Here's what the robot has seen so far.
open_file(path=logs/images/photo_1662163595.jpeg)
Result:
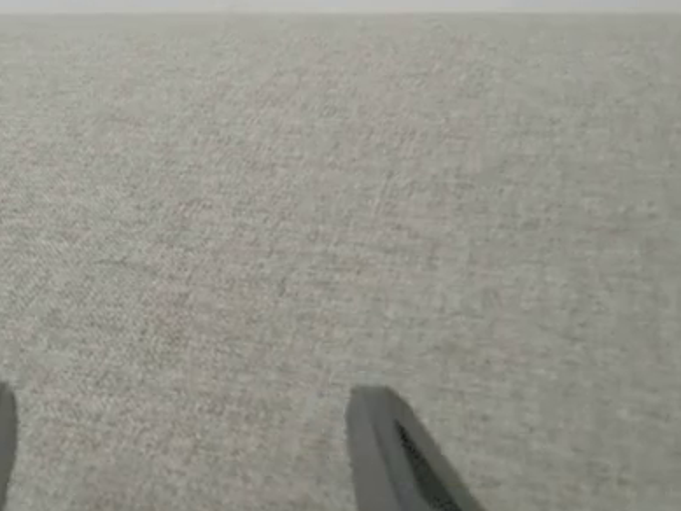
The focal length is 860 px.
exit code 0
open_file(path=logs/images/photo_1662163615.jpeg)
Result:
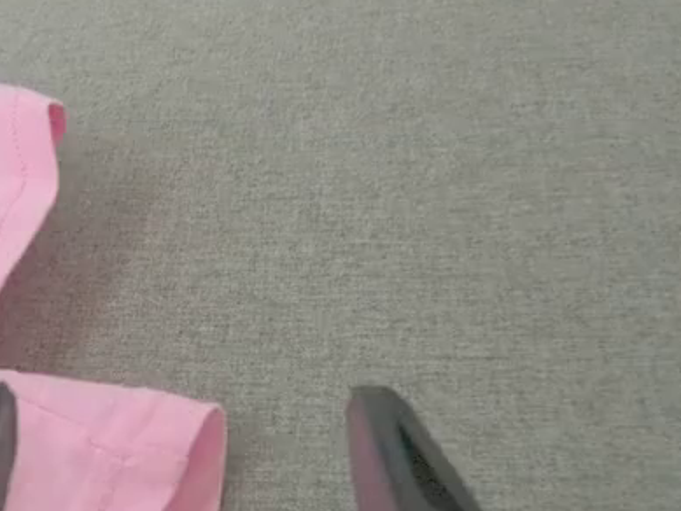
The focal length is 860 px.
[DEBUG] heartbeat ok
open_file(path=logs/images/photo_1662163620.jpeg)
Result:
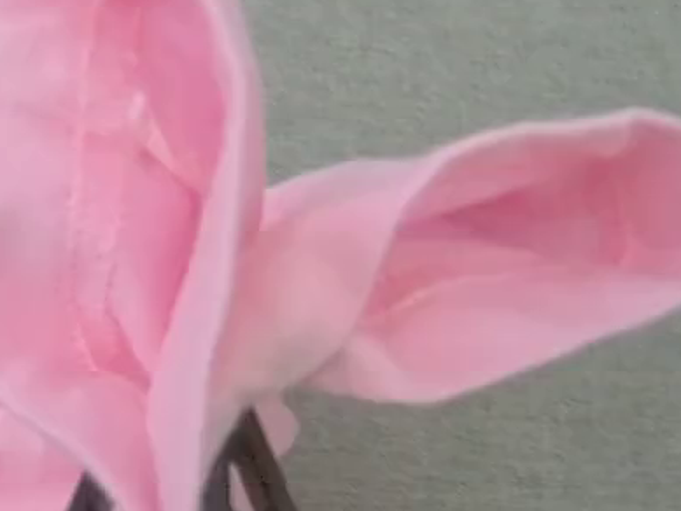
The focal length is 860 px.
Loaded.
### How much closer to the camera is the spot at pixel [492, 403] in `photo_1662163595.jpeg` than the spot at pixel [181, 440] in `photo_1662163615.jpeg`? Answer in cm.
5.0 cm

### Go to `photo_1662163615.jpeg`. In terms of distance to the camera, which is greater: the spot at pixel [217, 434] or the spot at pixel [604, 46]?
The spot at pixel [604, 46]

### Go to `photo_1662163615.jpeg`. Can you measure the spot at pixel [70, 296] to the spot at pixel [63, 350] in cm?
1.9 cm

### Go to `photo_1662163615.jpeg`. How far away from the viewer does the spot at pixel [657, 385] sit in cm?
20.6 cm

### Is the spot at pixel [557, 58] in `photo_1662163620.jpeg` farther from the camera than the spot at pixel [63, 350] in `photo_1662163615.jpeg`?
Yes

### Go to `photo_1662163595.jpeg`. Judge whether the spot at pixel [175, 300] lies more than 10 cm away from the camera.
Yes

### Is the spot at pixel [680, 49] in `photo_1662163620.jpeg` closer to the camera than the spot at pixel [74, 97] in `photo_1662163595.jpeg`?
No

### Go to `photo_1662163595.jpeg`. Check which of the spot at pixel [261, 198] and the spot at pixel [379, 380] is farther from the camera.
The spot at pixel [261, 198]

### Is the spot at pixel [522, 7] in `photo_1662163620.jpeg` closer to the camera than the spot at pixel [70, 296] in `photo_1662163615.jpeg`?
No

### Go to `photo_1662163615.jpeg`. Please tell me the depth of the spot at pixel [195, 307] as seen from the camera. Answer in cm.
22.3 cm

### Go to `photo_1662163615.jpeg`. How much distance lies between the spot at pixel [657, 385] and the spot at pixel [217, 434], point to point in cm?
9.8 cm

